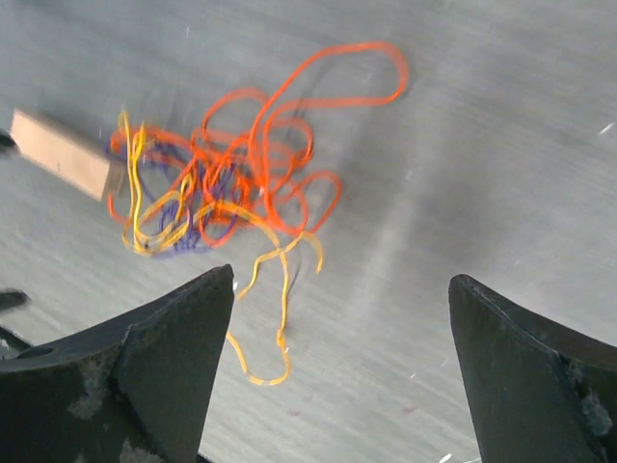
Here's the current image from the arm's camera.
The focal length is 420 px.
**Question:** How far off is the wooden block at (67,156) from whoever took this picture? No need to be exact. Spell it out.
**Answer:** twenty-five centimetres

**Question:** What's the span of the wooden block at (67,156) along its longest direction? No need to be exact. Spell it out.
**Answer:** eight centimetres

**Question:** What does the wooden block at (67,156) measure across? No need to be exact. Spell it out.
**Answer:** three centimetres

